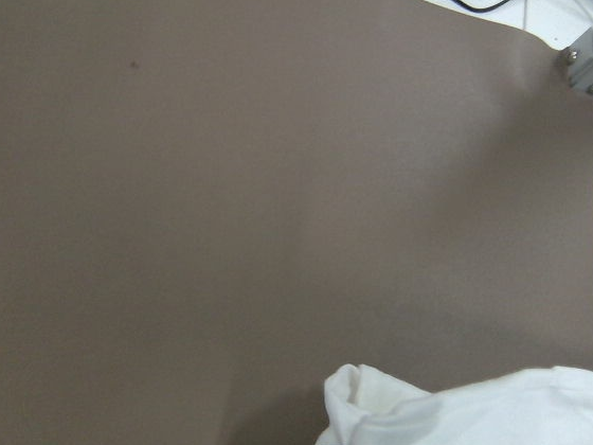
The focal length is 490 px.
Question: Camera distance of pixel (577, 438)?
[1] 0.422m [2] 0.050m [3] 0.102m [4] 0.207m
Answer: 4

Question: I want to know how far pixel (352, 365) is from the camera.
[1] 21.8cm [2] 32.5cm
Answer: 1

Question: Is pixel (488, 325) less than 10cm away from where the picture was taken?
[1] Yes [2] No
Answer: 2

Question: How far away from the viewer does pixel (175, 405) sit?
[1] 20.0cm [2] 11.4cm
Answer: 1

